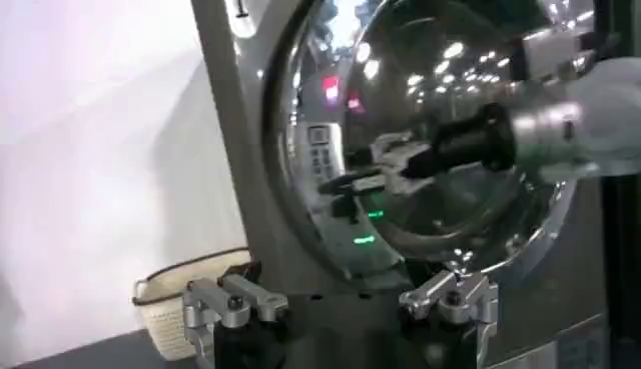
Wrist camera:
the spot at [236, 89] observed depth (mm) = 484
closer one (the spot at [216, 154], the spot at [205, 18]) = spot at [205, 18]
the spot at [249, 103] distance from lens (mm) = 481
Euclidean distance the spot at [216, 154] to the spot at [205, 18] (mm) = 888
straight-line distance the spot at [249, 103] to the spot at [236, 89] (mm) = 29
